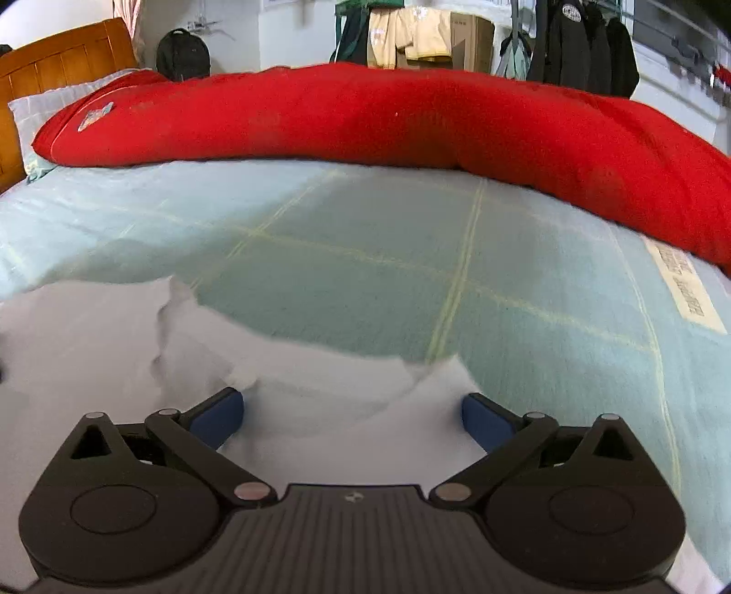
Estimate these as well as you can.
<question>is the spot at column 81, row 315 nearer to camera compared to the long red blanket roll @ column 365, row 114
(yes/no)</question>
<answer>Yes.</answer>
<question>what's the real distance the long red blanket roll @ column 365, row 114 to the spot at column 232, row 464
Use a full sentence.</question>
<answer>The straight-line distance between the long red blanket roll @ column 365, row 114 and the spot at column 232, row 464 is 38.8 centimeters.</answer>
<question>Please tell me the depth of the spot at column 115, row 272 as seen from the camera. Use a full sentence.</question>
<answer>The spot at column 115, row 272 sits 25.5 centimeters from the camera.</answer>
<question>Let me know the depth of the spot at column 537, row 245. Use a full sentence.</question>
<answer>Along the camera's viewing axis, the spot at column 537, row 245 is 27.5 centimeters out.</answer>
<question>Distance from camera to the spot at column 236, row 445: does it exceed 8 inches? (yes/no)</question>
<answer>No.</answer>
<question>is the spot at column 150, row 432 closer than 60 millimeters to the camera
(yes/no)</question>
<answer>No.</answer>
